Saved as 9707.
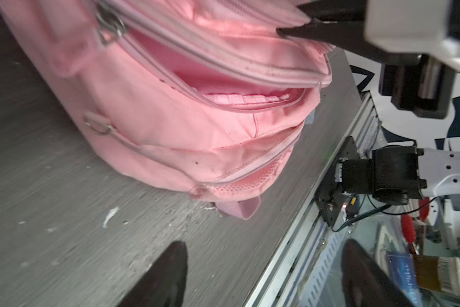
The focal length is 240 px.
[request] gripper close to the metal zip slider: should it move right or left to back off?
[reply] right
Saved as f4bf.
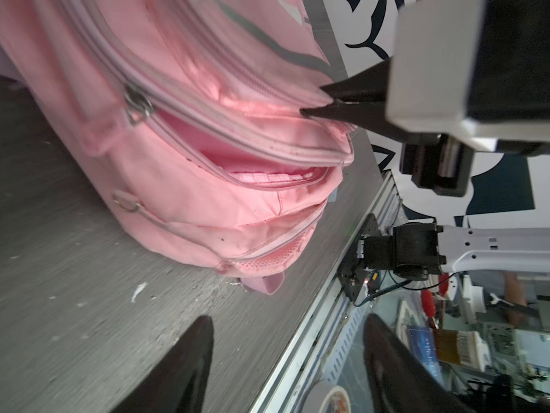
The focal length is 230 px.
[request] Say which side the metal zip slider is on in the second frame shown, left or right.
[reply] left
